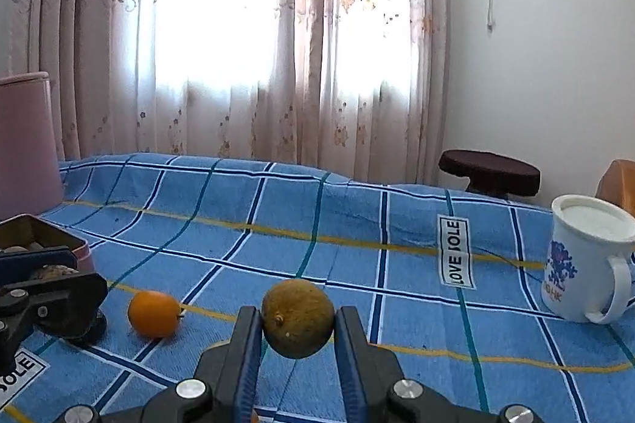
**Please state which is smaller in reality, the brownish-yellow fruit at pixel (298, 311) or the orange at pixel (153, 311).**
the brownish-yellow fruit

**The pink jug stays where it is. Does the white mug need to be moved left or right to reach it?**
left

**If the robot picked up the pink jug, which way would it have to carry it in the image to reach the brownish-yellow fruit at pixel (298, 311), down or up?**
down

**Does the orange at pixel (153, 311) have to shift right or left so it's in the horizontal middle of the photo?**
right

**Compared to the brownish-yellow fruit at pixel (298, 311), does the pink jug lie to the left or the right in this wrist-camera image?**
left

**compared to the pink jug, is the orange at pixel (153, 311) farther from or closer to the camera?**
closer

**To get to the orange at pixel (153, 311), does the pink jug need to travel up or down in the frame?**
down

